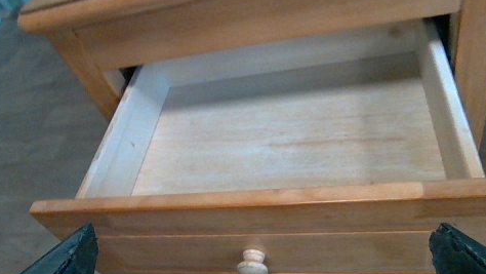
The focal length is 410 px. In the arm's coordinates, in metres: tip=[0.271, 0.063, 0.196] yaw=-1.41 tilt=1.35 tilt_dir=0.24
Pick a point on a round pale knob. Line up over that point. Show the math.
Round pale knob: pixel (253, 269)
Going straight down, the gripper lands: below the picture
Error right in the picture ≈ -0.051 m
Error up in the picture ≈ 0.105 m
Picture right, in the arm's axes = (cos(yaw), sin(yaw)) = (cos(-1.41), sin(-1.41)) = (0.160, -0.987)
Picture up, in the arm's axes = (-sin(yaw), cos(yaw)) = (0.987, 0.160)
Move = error right × picture right + error up × picture up = -0.051 × (0.160, -0.987) + 0.105 × (0.987, 0.160) = (0.095, 0.067) m
Target = tip + move = (0.271, 0.063) + (0.095, 0.067) = (0.366, 0.130) m
Length of the move = √(0.095² + 0.067²) = 0.116 m
Already lined up (within 0.02 m)? 0.116 ≥ 0.02, so no
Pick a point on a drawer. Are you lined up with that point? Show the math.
Drawer: pixel (319, 152)
Going straight down, the gripper lands: below the picture
Error right in the picture ≈ 0.017 m
Error up in the picture ≈ 0.248 m
Picture right, in the arm's axes = (cos(yaw), sin(yaw)) = (cos(-1.41), sin(-1.41)) = (0.160, -0.987)
Picture up, in the arm's axes = (-sin(yaw), cos(yaw)) = (0.987, 0.160)
Move = error right × picture right + error up × picture up = 0.017 × (0.160, -0.987) + 0.248 × (0.987, 0.160) = (0.247, 0.023) m
Target = tip + move = (0.271, 0.063) + (0.247, 0.023) = (0.518, 0.086) m
Length of the move = √(0.247² + 0.023²) = 0.248 m
Lined up (within 0.02 m)? 0.248 ≥ 0.02, so no
